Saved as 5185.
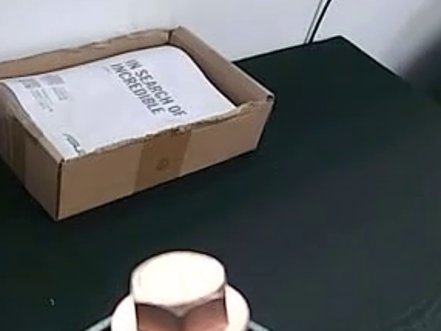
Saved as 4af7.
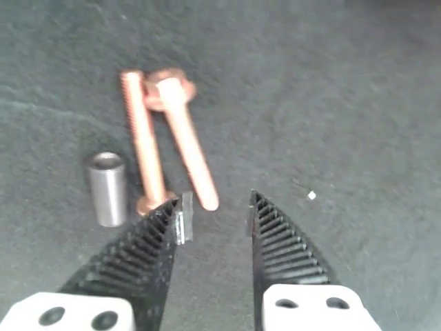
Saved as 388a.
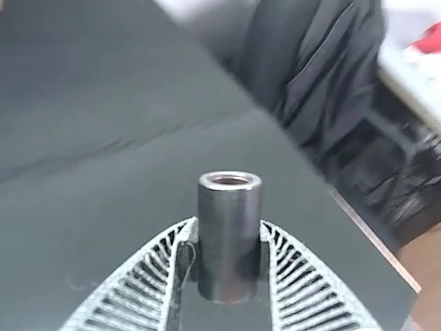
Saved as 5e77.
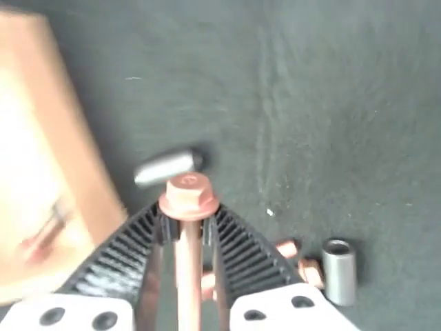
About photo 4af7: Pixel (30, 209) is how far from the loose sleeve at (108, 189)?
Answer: About 50 mm
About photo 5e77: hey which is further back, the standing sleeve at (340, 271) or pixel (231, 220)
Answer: The standing sleeve at (340, 271)
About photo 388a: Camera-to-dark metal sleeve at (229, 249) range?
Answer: About 119 mm
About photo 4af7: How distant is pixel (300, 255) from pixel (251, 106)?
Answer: About 68 mm
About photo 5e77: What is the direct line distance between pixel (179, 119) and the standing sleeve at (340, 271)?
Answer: About 135 mm
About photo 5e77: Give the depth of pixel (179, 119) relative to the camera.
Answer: About 191 mm
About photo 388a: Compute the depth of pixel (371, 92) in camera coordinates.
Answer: About 1019 mm
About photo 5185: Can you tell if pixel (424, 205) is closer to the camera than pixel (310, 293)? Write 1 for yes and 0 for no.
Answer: 0
